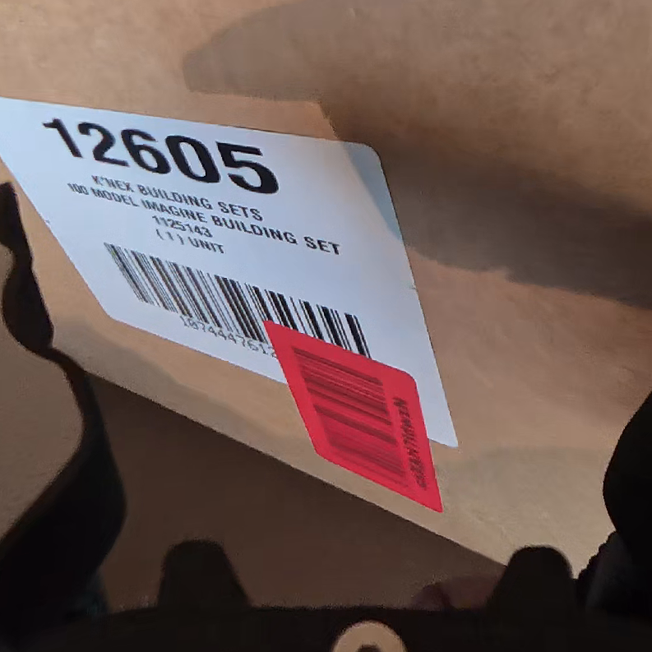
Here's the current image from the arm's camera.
(1) The spot at pixel (x=552, y=127) — depth?
Solution: About 105 millimeters
(2) At what distance from the camera does the spot at pixel (x=291, y=426) appear?
Solution: About 267 millimeters
(3) depth of the spot at pixel (x=14, y=507)
Solution: About 70 millimeters
(4) What's the z-distance of the spot at pixel (x=584, y=506) from the camera?
Solution: About 196 millimeters
